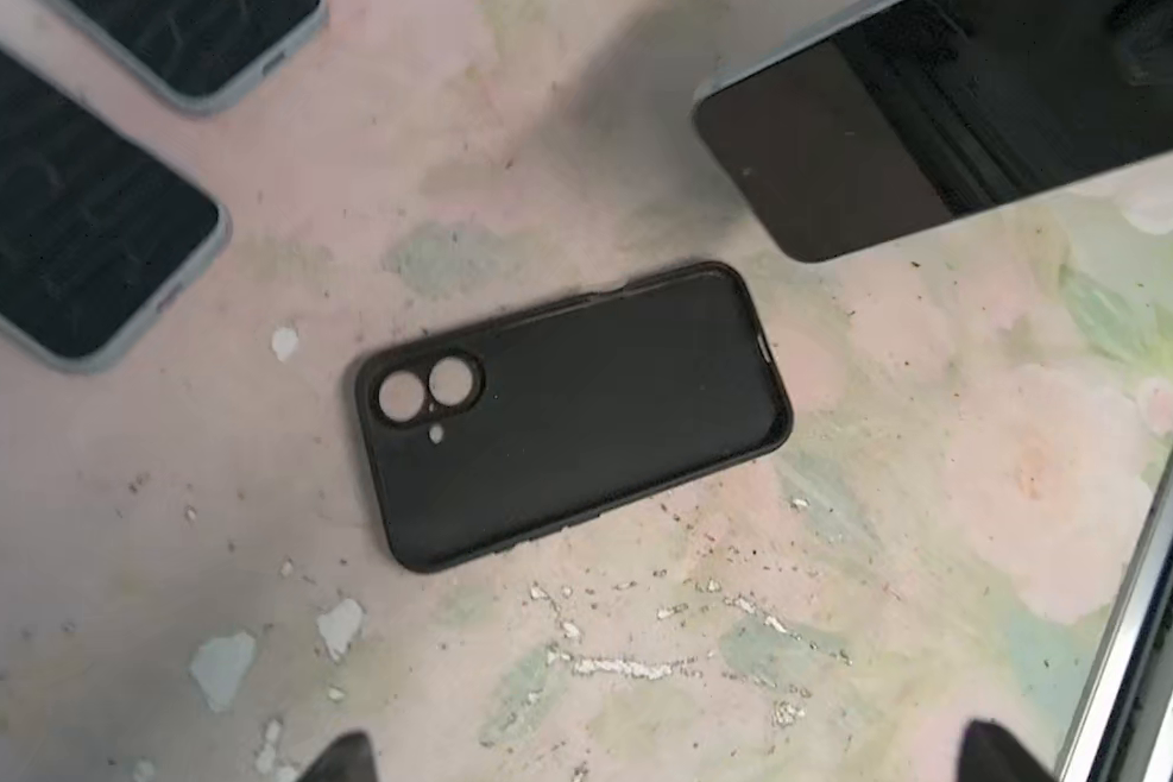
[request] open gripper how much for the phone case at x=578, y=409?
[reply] 7.7 centimeters
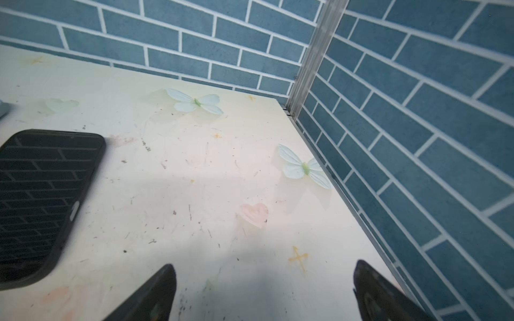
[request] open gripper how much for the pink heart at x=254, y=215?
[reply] 3.6 centimeters
